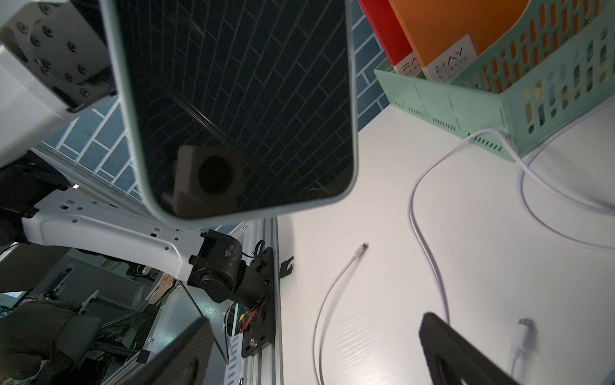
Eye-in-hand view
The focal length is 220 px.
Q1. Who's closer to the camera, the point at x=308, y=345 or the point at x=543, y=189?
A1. The point at x=543, y=189

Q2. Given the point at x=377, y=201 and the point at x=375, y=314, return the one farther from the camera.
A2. The point at x=377, y=201

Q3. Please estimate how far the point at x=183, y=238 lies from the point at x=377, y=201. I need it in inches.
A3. 12.0 in

